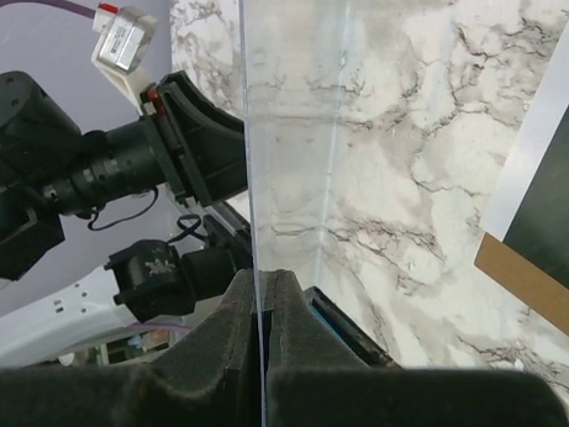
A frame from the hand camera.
So how far is the point at (205,127) from the point at (104,142) (cm)? Answer: The point at (205,127) and the point at (104,142) sit about 7.8 cm from each other.
Work out whether the point at (502,311) or the point at (104,142) is the more distant one. Answer: Comparing the point at (502,311) with the point at (104,142), the object at greater depth is the point at (104,142).
How much further from the camera does the point at (45,163) appear to be than the point at (494,298) (cm)? Answer: The additional distance from the camera to the point at (45,163), beyond the point at (494,298), is 6.9 cm.
please estimate depth for the point at (9,131)
Report lengths in cm. Answer: The distance from the camera to the point at (9,131) comes out to 32.4 cm.
How far does the point at (282,98) lie from the point of view of this shot (cm)? Answer: The depth at the point at (282,98) is 38.0 cm.
how far is the point at (494,298) from the point at (45,163) in real life
Report lengths in cm. Answer: A string stretched from the point at (45,163) to the point at (494,298) would measure 31.8 cm.
What distance is the point at (205,127) from the camera at (cm)? Answer: In camera coordinates, the point at (205,127) has a depth of 36.7 cm.
Could you work out the distance between the point at (502,311) and the point at (9,131) (cm)? Answer: Measured in 3D, the distance from the point at (502,311) to the point at (9,131) is 33.4 cm.
